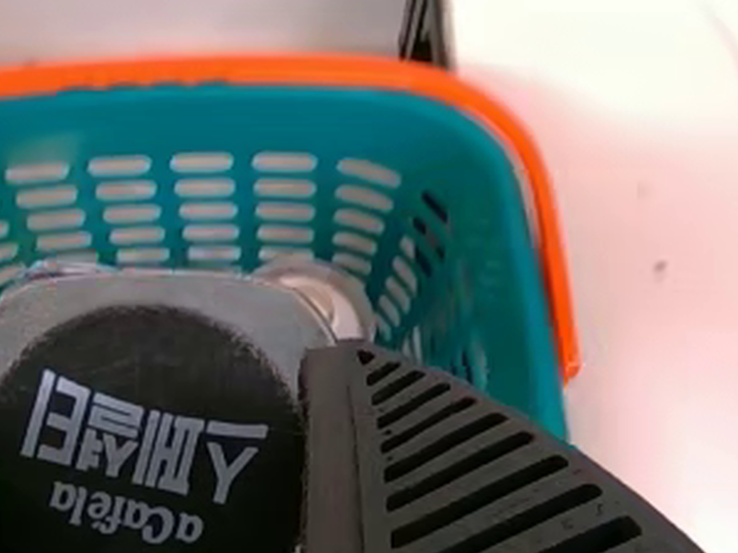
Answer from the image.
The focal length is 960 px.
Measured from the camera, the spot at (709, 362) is 37.5 centimetres away.
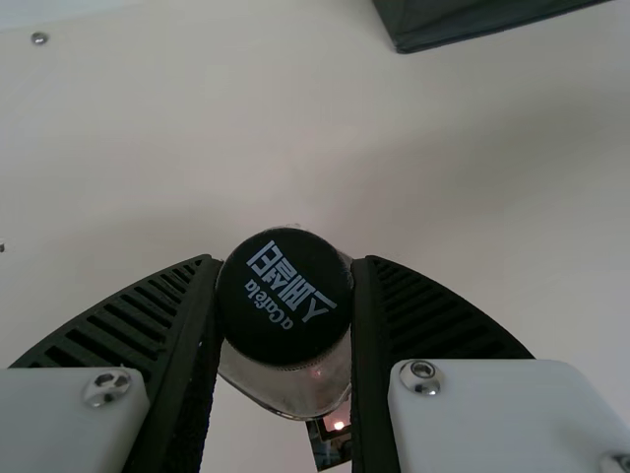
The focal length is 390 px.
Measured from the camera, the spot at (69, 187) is 30.8 centimetres away.
